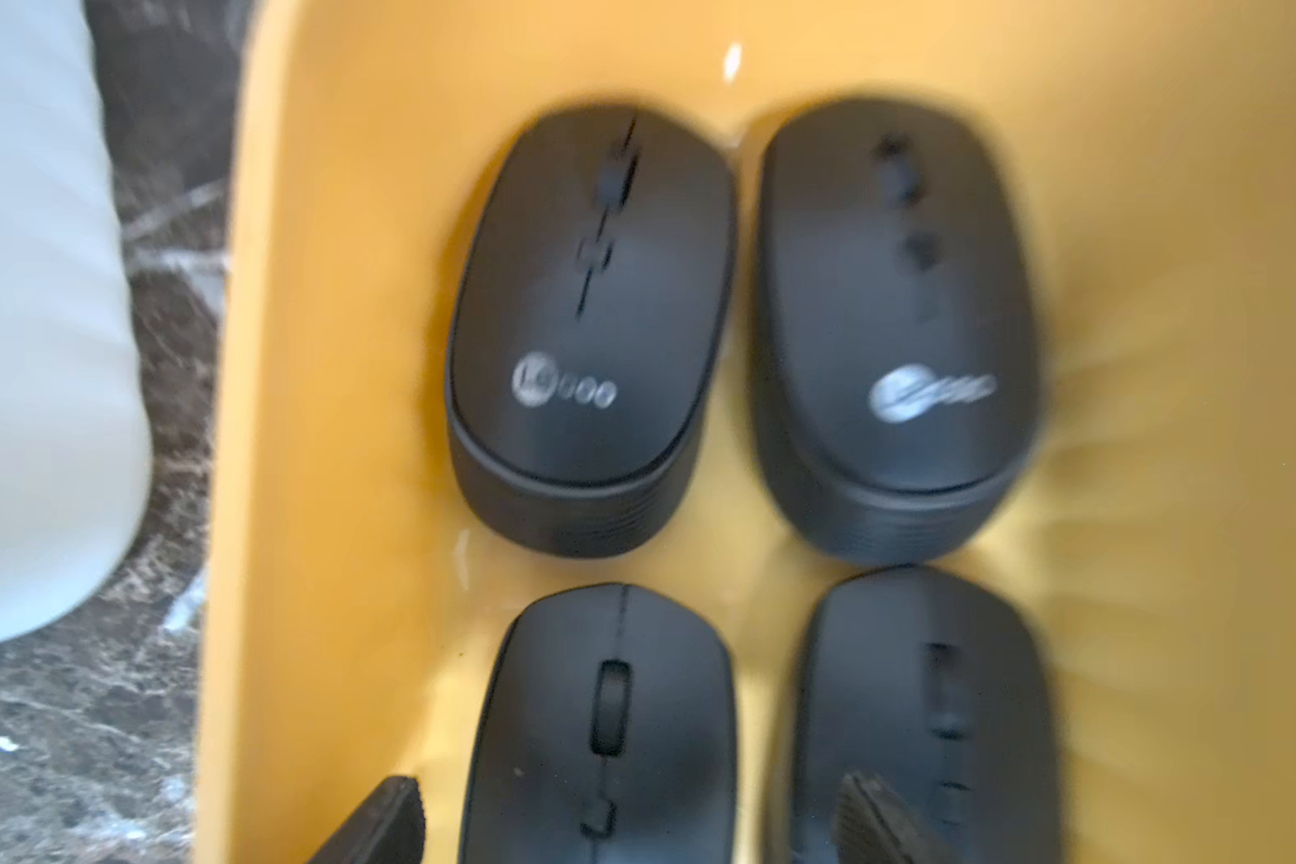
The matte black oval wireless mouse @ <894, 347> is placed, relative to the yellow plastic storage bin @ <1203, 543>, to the left in this shot.
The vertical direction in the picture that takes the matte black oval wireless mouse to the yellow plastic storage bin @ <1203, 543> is down.
